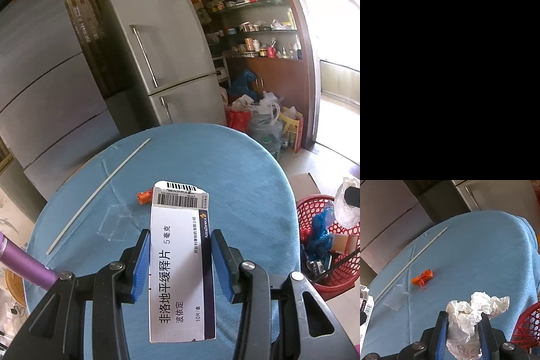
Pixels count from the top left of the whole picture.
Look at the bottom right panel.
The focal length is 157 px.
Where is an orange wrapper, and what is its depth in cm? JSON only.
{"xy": [423, 278], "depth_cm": 46.9}
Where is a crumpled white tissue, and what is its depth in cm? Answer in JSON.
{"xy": [471, 324], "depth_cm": 11.5}
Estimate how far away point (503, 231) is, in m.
0.452
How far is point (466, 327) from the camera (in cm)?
11.3
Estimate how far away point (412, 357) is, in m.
0.064
